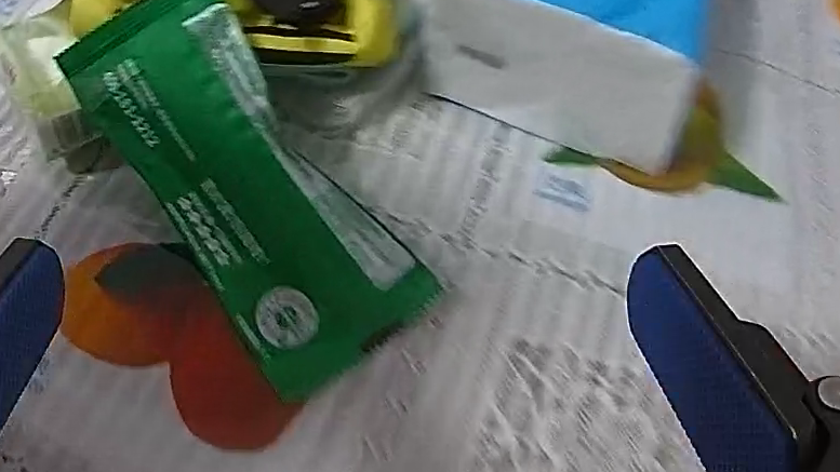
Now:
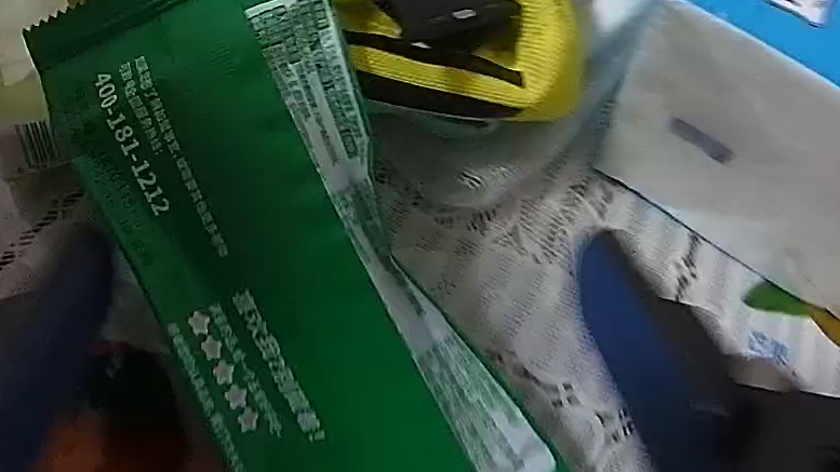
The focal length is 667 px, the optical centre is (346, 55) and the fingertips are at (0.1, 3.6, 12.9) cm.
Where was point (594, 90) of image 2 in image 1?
[415, 38]
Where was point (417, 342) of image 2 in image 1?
[311, 192]
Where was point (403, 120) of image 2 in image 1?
[293, 79]
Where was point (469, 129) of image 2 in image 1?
[336, 79]
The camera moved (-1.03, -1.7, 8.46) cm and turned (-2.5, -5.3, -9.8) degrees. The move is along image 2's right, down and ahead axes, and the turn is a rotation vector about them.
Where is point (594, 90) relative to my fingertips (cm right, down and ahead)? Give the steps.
Same point in image 1: (415, 38)
Lens distortion: too large to triangulate
Depth by eye ≈ 14.9 cm
Right of the camera ≈ 5.8 cm
Down from the camera ≈ 0.8 cm
Offset = (right, down, depth) - fingertips = (5.8, 0.8, 14.9) - (0.1, 3.6, 12.9) = (5.7, -2.8, 2.0) cm
Between the fingers? no
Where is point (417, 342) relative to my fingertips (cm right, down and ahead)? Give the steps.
Same point in image 1: (311, 192)
Lens distortion: too large to triangulate
Depth by eye ≈ 10.0 cm
Right of the camera ≈ 1.1 cm
Down from the camera ≈ 4.6 cm
Offset = (right, down, depth) - fingertips = (1.1, 4.6, 10.0) - (0.1, 3.6, 12.9) = (1.0, 1.0, -2.9) cm
Between the fingers? maybe
